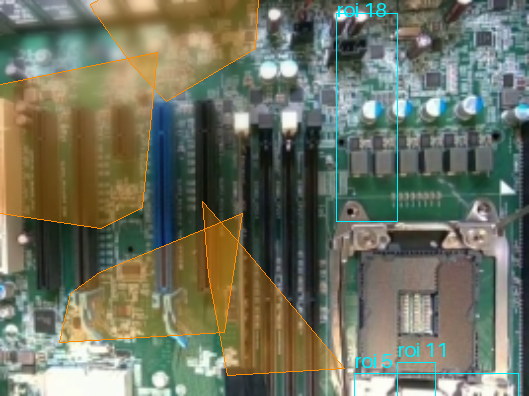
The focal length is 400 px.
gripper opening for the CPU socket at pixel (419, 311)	49 mm.
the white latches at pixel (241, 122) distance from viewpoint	173 mm.
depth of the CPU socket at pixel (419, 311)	182 mm.
